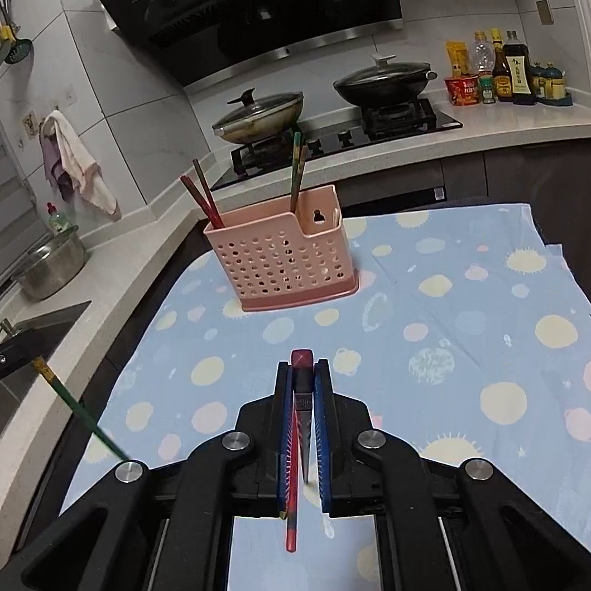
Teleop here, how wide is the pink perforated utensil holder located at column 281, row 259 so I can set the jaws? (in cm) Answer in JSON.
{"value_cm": 18.1}
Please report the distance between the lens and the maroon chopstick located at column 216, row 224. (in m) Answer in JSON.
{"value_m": 0.498}
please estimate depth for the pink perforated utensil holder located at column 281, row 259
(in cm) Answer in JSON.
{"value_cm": 47.1}
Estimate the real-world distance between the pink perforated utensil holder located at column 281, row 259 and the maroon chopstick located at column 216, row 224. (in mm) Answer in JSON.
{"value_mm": 116}
